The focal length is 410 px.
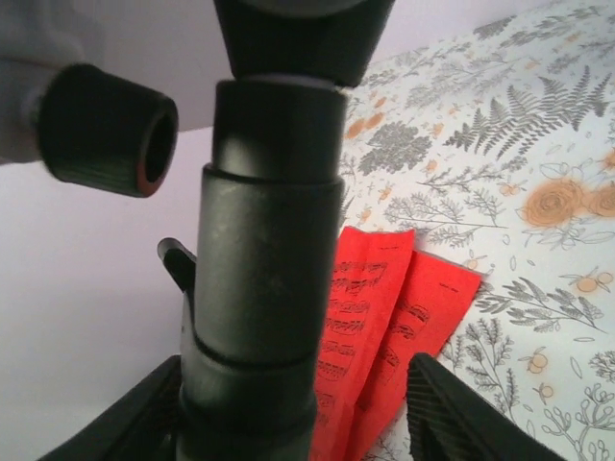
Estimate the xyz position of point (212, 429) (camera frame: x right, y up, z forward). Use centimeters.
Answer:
(-1.7, -3.5, 7.2)

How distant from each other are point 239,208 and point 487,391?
0.289 meters

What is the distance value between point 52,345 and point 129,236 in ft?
0.664

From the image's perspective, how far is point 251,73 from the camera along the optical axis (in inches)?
2.33

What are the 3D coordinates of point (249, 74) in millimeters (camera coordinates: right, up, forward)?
(-8, 23, 60)

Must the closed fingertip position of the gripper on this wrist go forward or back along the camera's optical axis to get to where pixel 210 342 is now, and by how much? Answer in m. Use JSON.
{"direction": "back", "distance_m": 0.027}

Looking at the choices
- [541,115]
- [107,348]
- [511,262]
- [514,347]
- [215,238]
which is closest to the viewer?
[215,238]

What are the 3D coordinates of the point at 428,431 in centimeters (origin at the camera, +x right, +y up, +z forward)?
(2.4, -4.0, 8.2)

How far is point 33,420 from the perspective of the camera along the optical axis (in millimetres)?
624

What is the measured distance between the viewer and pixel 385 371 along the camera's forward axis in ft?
1.171

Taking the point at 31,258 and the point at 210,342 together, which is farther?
the point at 31,258

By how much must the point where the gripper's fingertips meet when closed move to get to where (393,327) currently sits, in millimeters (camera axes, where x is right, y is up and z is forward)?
(79, -54, 282)

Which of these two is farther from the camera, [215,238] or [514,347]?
[514,347]

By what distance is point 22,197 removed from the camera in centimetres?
58.1

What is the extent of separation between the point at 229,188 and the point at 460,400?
0.052 m

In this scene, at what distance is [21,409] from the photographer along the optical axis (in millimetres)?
613

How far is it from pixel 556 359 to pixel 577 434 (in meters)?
0.045

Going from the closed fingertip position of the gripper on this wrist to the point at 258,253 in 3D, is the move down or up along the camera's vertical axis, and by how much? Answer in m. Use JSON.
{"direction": "up", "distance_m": 0.031}

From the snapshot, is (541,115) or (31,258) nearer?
(541,115)

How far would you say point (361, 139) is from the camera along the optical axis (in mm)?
613

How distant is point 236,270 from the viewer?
63 mm

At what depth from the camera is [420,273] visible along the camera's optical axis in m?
0.388

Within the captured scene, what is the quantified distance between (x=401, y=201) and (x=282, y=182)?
0.426 m

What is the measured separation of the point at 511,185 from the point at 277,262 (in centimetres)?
36.3

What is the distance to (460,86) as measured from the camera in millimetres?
507

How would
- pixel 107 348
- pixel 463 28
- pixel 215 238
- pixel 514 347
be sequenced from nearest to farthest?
pixel 215 238
pixel 514 347
pixel 463 28
pixel 107 348

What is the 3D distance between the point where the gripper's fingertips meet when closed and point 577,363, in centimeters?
24.0
